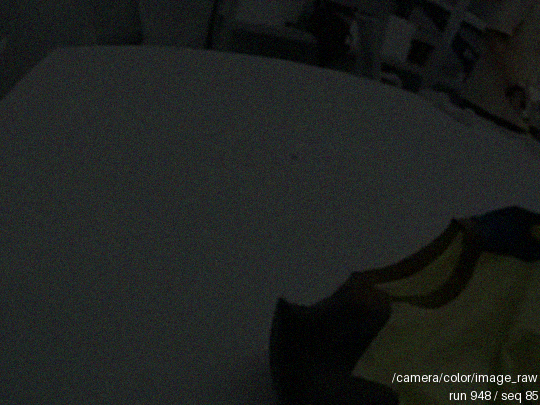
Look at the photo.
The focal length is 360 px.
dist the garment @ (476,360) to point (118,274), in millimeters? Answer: 290 millimeters
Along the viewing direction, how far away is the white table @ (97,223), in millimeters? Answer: 307 millimeters
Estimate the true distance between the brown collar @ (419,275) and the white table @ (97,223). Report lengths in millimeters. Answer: 305 millimeters
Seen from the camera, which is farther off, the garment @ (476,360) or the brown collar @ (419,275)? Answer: the brown collar
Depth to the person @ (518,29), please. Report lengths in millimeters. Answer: 1152 millimeters
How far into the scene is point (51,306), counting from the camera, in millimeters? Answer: 226 millimeters
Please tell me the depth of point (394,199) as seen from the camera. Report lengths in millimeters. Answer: 469 millimeters
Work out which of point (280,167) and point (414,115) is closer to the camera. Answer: point (280,167)
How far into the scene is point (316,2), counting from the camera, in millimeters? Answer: 2402 millimeters
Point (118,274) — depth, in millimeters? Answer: 267 millimeters
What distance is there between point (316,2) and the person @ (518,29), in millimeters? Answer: 1617 millimeters
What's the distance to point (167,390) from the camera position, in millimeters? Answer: 200 millimeters
